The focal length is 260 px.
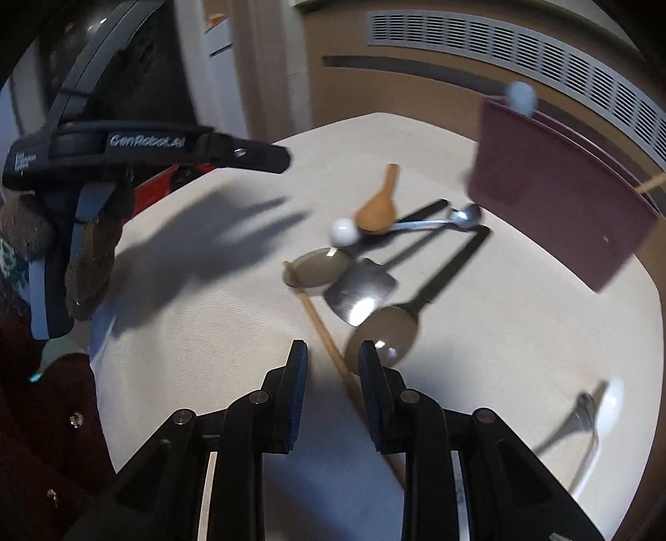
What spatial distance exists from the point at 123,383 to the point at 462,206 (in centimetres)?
32.4

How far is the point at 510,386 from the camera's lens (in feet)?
0.375

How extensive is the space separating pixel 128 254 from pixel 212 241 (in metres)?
0.114

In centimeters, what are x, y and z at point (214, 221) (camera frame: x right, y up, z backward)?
(-11.5, 6.0, -22.9)

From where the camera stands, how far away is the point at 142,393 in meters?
0.125

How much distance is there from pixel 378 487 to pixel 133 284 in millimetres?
245

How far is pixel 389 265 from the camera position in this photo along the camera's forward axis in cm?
17.7

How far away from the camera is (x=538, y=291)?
15.2cm

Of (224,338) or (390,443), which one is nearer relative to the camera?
(390,443)

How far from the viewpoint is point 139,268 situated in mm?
198

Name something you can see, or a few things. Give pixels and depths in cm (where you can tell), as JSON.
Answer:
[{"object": "metal spoons", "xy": [362, 291], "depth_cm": 16.4}, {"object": "wooden chopstick", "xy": [323, 329], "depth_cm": 15.0}, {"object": "fork", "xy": [583, 414]}]

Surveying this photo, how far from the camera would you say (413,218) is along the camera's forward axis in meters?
0.205

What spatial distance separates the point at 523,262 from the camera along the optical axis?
0.558 ft

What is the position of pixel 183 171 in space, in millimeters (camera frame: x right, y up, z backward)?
(-930, 705, -1319)

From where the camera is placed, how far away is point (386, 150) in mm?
300

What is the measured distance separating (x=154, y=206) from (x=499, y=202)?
0.398 metres

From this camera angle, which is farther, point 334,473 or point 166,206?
point 166,206

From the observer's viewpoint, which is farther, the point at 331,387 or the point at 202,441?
the point at 331,387
